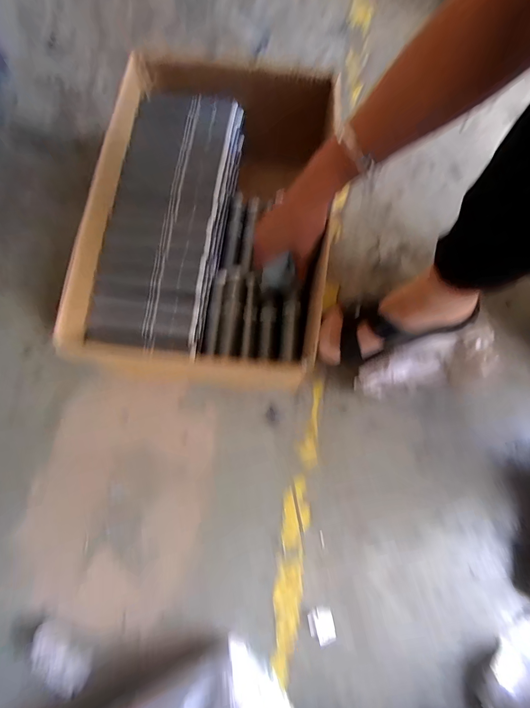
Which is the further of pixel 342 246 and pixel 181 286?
pixel 342 246

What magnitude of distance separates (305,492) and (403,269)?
0.379 m

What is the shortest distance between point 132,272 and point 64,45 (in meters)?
0.554

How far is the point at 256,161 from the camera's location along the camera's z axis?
24.16 inches

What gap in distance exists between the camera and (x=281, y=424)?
0.517 meters

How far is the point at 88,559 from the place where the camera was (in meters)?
0.456

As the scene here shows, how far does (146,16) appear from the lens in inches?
28.09

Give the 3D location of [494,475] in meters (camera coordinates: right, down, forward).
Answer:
(0.328, 0.173, 0.489)

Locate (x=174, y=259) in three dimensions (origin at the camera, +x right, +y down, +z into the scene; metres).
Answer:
(-0.112, -0.116, 0.424)

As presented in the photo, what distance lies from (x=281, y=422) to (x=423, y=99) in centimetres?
40.6

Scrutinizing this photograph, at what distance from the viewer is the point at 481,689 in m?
0.421

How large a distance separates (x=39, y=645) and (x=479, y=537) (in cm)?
57.7

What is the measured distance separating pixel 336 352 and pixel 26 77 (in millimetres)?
726

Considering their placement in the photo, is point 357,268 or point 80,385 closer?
point 80,385

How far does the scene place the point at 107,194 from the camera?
40.8cm

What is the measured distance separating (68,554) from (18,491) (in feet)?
0.357

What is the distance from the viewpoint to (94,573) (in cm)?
45.1

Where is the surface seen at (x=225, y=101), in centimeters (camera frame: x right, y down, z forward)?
(-5.5, -35.0, 47.6)

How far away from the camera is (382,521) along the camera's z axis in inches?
18.82

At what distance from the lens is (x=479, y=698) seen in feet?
1.369

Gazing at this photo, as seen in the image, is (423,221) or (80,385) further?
(423,221)
